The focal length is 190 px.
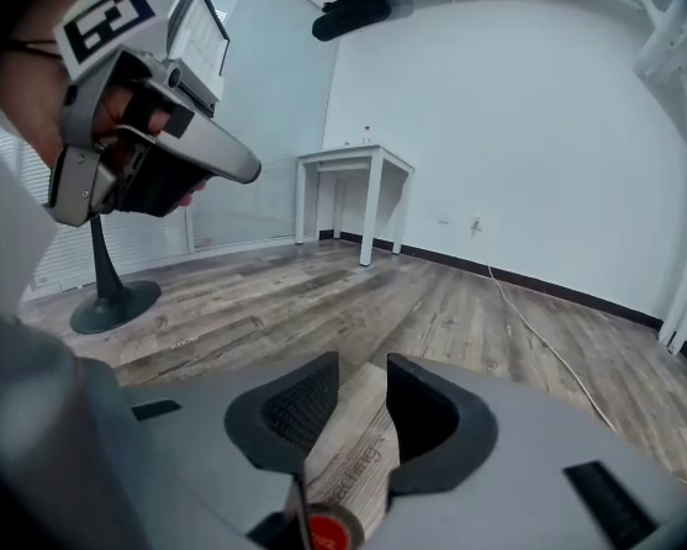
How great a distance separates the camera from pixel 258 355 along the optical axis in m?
0.457

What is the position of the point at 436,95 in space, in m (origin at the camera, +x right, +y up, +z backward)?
(0.719, 1.455, -1.008)

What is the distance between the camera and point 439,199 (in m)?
1.282

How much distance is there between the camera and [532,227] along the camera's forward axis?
0.895m

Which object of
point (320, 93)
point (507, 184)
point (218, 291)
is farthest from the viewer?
point (320, 93)

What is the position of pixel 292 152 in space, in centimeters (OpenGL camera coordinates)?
(-44.0, 100.6, -135.2)

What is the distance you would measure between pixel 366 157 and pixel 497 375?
1243mm

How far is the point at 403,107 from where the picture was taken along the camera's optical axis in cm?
120.4

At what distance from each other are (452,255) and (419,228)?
1.148ft

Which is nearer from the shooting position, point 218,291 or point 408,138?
point 218,291

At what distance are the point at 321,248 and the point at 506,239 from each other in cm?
145.6

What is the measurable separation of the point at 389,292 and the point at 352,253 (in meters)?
0.707

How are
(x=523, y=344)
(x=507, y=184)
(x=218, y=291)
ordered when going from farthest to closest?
(x=507, y=184)
(x=218, y=291)
(x=523, y=344)

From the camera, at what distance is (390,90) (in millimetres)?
1211

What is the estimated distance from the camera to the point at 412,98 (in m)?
1.127

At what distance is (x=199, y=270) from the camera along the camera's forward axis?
2.960 ft

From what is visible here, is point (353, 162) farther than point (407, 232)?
No

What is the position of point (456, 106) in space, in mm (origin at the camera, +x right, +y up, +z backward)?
(848, 1295, -948)

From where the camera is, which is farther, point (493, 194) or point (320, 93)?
point (320, 93)

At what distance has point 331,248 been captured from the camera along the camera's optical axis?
1594 mm

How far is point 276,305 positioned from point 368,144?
0.989 m

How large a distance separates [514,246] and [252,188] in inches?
77.44

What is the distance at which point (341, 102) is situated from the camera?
1.397 metres
